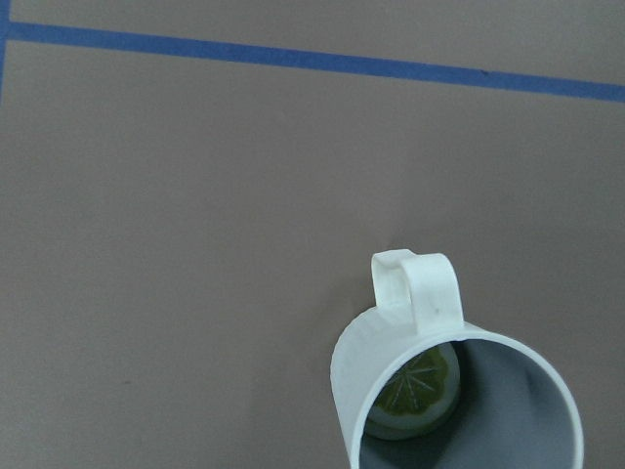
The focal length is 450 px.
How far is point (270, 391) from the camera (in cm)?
24.7
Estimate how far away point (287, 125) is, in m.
0.25
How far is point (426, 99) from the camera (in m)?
0.25
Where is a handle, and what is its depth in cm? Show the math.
Position in the image: (420, 282)
Opposite edges: (412, 252), (421, 331)
Span in pixels = √((421 − 412)² + (331 − 252)²) = 80 px
True span ≈ 3.0 cm
Depth = focal length × true span ÷ span in pixels = 450 × 3.0 ÷ 80 = 16.9 cm
